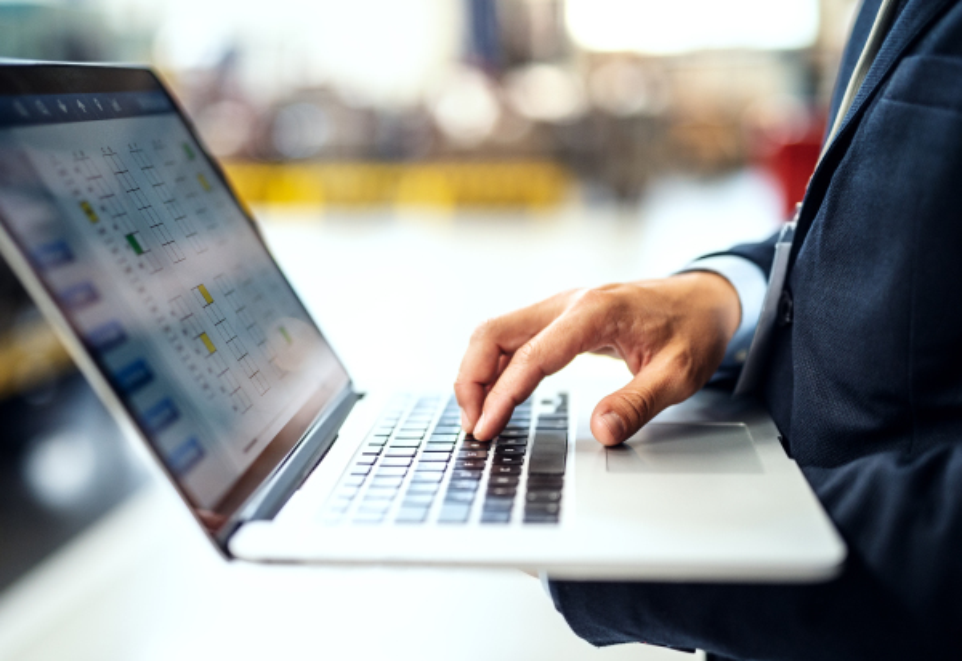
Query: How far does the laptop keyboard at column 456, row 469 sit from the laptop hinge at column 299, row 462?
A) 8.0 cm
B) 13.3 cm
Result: A
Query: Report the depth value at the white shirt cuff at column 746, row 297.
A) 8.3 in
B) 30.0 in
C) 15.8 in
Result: B
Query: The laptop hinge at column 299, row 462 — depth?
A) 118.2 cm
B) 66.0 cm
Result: B
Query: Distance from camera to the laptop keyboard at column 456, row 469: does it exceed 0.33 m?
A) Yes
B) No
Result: A
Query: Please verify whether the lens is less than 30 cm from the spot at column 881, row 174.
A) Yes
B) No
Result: B
